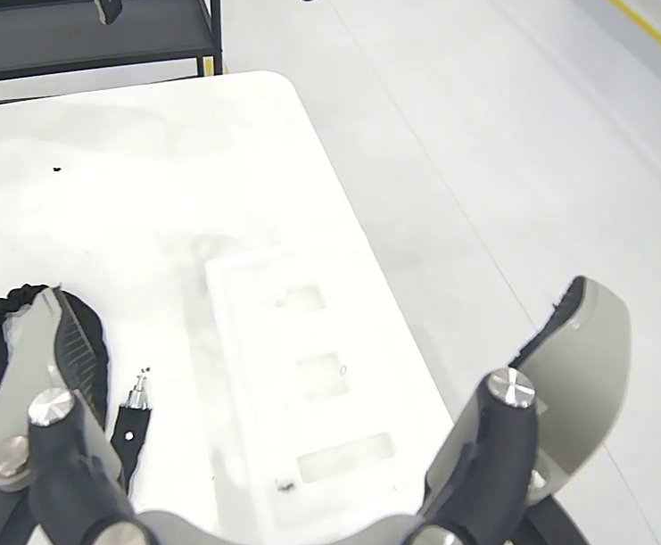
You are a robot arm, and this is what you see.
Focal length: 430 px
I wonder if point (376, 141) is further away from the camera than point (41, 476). yes
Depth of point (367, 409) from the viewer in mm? 446
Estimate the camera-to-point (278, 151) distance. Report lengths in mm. 628
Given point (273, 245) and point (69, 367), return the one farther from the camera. point (273, 245)
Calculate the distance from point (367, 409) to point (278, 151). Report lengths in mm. 388
